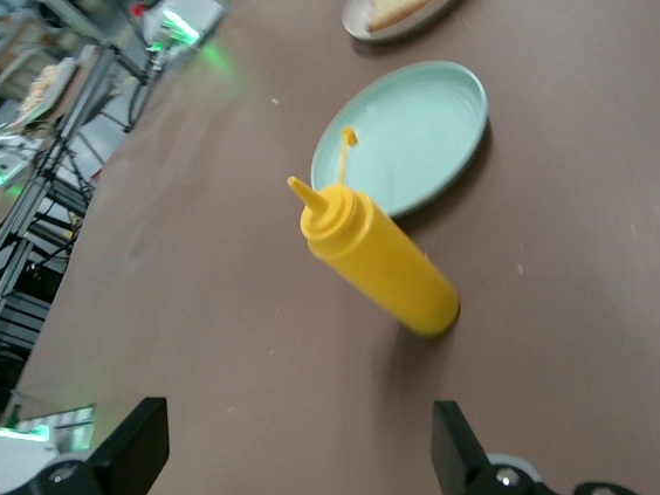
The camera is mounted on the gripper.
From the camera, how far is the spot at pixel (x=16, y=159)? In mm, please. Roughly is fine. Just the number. 1549
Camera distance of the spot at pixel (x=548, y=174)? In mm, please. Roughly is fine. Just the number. 362
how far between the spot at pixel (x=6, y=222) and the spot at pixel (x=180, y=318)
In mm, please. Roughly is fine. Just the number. 1167
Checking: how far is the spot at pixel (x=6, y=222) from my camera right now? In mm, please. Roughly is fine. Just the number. 1386
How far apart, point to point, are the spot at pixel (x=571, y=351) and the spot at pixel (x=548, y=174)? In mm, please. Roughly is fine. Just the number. 147
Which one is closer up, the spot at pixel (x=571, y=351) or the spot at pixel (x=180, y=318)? spot at pixel (x=571, y=351)
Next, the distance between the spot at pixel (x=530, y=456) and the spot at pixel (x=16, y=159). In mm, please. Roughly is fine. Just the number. 1802
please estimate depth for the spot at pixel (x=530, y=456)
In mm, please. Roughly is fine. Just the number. 273
